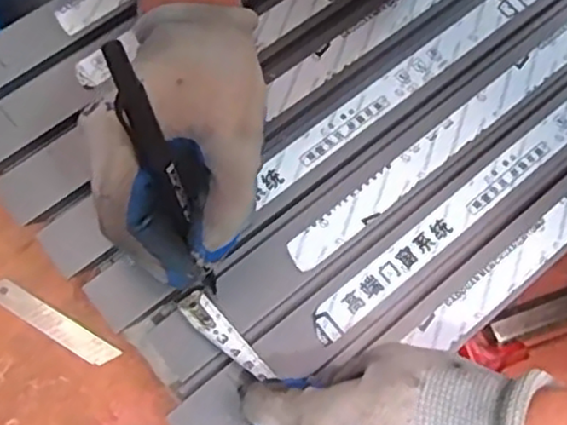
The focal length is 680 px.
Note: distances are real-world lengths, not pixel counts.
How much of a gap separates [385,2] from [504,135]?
4.61 inches

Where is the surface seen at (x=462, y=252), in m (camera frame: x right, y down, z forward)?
(0.105, 0.023, 0.402)

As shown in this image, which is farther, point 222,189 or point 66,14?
point 66,14

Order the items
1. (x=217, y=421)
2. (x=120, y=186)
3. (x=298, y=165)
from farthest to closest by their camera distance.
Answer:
(x=298, y=165) > (x=217, y=421) > (x=120, y=186)

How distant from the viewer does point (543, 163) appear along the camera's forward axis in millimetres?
422

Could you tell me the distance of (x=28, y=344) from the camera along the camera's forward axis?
17.82 inches

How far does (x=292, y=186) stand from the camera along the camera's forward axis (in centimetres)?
40.5

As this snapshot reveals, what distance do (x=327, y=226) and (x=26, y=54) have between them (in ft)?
0.699

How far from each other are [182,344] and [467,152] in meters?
0.206

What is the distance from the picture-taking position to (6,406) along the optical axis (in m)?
0.438

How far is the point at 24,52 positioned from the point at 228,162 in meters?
0.180

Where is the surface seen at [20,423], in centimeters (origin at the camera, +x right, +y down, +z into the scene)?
(-16.9, 13.5, 43.4)

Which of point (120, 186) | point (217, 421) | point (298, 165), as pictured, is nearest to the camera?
point (120, 186)

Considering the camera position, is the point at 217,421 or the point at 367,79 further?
the point at 367,79

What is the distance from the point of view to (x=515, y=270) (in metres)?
0.400

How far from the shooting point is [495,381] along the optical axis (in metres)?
0.274

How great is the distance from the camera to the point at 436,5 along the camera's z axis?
1.479 ft

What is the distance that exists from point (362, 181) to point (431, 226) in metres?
0.048

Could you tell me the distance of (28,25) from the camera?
42.4cm

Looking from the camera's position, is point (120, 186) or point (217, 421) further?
point (217, 421)

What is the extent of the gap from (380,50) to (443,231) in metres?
0.125

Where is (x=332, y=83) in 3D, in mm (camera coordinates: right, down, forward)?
(31, -81, 429)

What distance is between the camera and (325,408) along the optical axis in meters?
0.292
